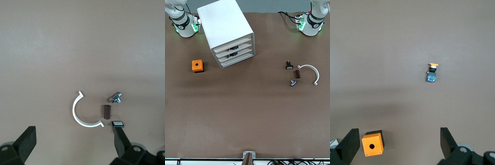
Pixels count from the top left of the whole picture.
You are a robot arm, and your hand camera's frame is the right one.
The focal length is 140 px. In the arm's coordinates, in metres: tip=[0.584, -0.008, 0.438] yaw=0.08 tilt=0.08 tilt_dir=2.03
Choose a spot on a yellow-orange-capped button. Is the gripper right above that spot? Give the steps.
Yellow-orange-capped button: pixel (432, 72)
Spot straight below the gripper: (408, 89)
Error right in the image ≈ 0.099 m
Error up in the image ≈ 0.072 m
Image right, in the arm's axes = (cos(yaw), sin(yaw)) = (cos(0.08), sin(0.08)) = (0.997, 0.080)
Image up, in the arm's axes = (-sin(yaw), cos(yaw)) = (-0.080, 0.997)
Move = error right × image right + error up × image up = 0.099 × (0.997, 0.080) + 0.072 × (-0.080, 0.997) = (0.093, 0.080) m
Target = tip + move = (0.584, -0.008) + (0.093, 0.080) = (0.677, 0.072) m
Length of the move = √(0.093² + 0.080²) = 0.123 m
Lined up (within 0.02 m)? 0.123 ≥ 0.02, so no
